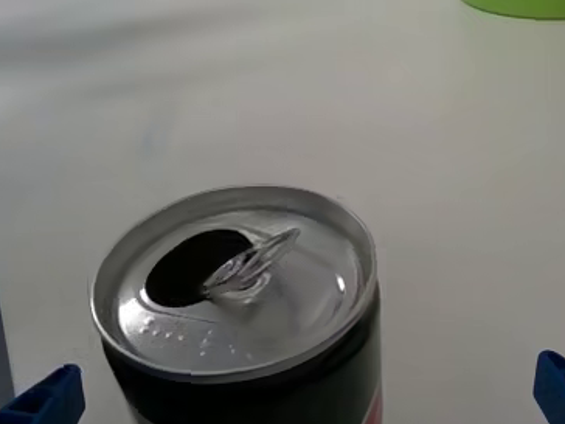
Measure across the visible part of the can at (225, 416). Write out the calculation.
Physical size ≈ 4.7 cm
Edges: (136, 418), (381, 413)
Size in pixels = √((381 − 136)² + (418 − 413)²) = 245 px
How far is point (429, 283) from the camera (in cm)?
25.1
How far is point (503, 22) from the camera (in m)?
0.503
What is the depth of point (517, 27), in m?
0.490
